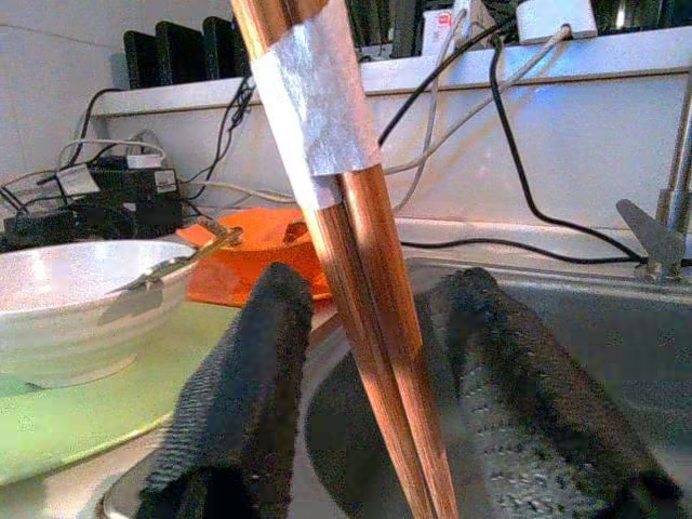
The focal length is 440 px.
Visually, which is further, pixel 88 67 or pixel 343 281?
pixel 88 67

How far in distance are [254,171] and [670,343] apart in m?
0.56

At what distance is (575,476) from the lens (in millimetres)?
57

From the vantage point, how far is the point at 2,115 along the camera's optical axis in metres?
0.67

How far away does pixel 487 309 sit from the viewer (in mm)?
83

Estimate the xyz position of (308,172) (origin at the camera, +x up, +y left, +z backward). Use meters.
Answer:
(0.014, 0.006, -0.072)

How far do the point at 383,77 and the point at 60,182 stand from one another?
1.632 ft

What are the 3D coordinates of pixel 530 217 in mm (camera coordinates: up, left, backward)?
(43, -223, -514)

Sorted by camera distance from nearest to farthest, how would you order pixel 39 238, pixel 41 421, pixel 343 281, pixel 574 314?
pixel 343 281, pixel 41 421, pixel 574 314, pixel 39 238

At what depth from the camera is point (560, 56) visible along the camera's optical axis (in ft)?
1.45

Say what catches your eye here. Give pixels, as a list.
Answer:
- white tape band (324,152)

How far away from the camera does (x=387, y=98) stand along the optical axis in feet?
1.81

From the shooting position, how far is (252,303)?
0.09 m

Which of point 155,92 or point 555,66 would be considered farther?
point 155,92

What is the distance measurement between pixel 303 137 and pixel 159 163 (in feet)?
2.29

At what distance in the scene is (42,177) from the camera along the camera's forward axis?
0.73 meters

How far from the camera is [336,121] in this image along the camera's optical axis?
0.07 meters

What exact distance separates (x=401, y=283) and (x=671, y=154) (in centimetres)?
49.4
